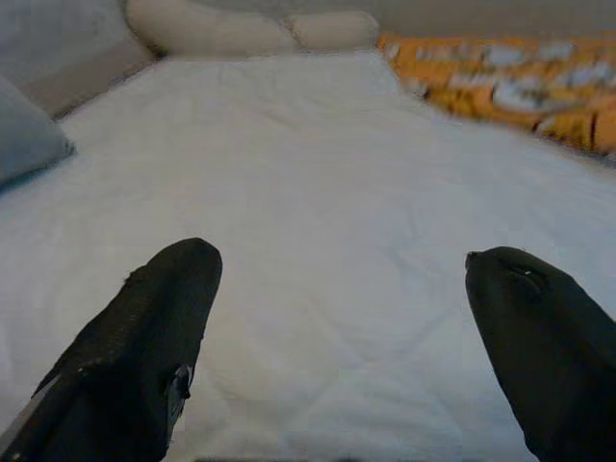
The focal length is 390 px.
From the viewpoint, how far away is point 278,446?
0.958 ft

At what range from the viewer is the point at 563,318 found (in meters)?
0.066

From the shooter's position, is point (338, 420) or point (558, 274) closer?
point (558, 274)

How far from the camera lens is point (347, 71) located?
3.200 ft

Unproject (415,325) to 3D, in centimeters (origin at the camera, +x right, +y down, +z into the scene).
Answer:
(8.7, 7.9, 33.1)

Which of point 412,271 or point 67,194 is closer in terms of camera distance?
point 412,271

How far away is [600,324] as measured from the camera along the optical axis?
65 millimetres

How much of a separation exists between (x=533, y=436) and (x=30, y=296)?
41.3 centimetres

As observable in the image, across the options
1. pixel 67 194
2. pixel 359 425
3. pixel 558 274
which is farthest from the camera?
pixel 67 194

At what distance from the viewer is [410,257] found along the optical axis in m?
0.396

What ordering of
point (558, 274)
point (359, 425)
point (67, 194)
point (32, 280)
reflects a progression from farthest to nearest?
point (67, 194)
point (32, 280)
point (359, 425)
point (558, 274)

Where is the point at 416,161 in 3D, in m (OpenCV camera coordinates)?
(0.151, -0.102, 0.571)

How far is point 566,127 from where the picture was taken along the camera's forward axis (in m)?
0.577

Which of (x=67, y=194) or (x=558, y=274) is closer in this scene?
(x=558, y=274)

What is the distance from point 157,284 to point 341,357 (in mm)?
262

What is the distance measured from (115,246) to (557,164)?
22.74 inches

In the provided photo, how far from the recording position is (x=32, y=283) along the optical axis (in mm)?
371

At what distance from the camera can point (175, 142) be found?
2.108ft

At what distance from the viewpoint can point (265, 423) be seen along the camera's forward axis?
295mm

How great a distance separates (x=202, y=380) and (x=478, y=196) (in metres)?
0.377

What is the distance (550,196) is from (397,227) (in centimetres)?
20.4

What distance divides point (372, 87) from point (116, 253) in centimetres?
67.1

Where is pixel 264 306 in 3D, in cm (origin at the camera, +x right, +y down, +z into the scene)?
(-4.2, 6.6, 34.7)
